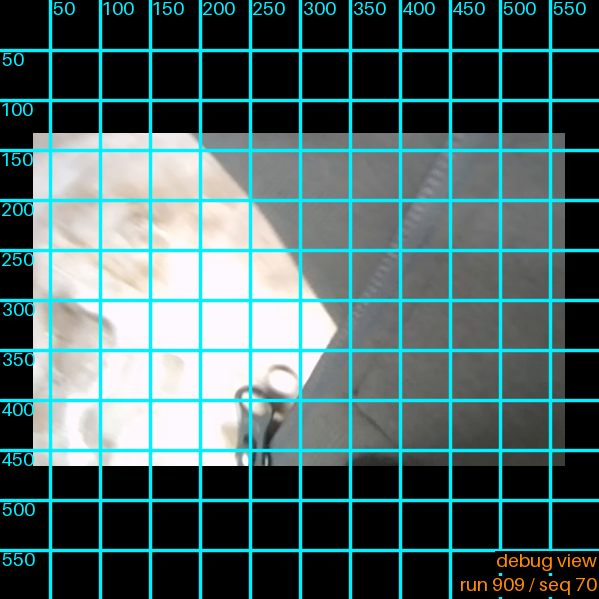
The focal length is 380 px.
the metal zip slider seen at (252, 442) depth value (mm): 118
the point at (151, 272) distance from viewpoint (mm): 127
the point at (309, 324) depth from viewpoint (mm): 103
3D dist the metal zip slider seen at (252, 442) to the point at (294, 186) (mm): 71
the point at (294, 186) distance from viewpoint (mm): 93
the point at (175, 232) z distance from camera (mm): 120
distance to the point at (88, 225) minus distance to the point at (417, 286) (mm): 57
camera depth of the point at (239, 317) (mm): 114
